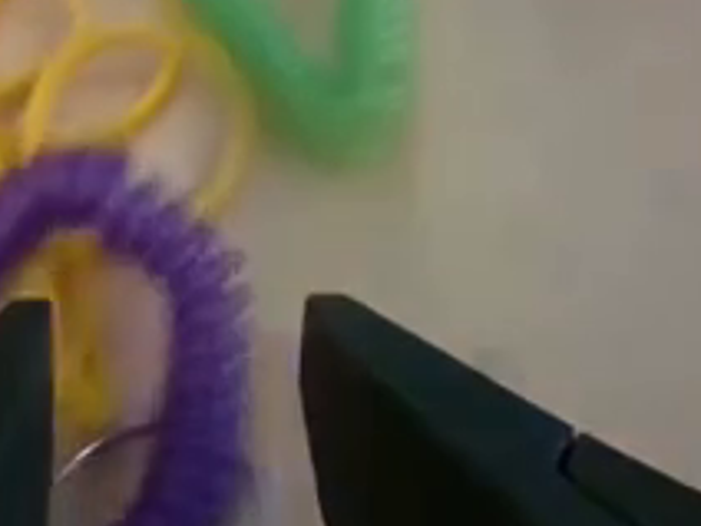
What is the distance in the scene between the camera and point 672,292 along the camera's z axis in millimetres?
154

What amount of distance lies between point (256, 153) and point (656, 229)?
5.5cm

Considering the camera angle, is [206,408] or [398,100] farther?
[398,100]

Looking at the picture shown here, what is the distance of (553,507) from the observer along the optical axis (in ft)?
0.23

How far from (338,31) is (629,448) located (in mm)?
67

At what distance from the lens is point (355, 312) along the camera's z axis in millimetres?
104

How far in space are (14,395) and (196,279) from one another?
0.170 feet

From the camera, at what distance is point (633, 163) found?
0.535 feet

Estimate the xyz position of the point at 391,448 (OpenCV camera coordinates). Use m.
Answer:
(0.003, 0.014, 0.085)

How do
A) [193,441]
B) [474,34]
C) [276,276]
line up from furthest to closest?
1. [474,34]
2. [276,276]
3. [193,441]

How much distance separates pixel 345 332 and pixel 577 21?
3.69 inches

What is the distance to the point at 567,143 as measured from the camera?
0.537ft

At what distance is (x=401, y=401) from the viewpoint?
0.08 meters

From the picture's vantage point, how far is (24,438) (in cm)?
8.4

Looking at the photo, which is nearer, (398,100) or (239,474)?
(239,474)

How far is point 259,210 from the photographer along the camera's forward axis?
155mm

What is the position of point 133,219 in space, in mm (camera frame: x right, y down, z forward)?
(-27, -5, 133)
